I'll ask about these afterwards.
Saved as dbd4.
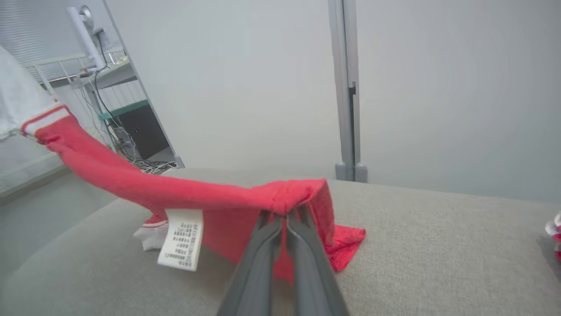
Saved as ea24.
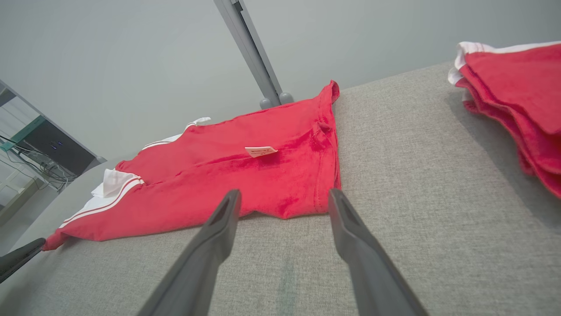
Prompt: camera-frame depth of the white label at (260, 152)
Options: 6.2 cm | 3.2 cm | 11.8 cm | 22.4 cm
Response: 22.4 cm

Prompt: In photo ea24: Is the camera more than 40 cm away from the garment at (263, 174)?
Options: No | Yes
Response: No

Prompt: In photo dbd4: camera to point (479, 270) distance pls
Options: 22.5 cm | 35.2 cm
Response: 22.5 cm

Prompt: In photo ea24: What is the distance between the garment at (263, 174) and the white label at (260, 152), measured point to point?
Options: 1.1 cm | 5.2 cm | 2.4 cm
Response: 2.4 cm

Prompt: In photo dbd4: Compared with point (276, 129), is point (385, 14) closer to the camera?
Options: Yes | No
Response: Yes

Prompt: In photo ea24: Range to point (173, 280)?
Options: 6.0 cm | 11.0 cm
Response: 6.0 cm

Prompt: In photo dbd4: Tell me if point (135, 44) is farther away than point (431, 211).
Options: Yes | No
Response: Yes

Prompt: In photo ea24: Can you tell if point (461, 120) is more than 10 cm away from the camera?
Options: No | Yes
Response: Yes

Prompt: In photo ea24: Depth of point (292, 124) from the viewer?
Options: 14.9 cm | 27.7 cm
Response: 27.7 cm

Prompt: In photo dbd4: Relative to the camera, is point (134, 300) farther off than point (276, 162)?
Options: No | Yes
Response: No

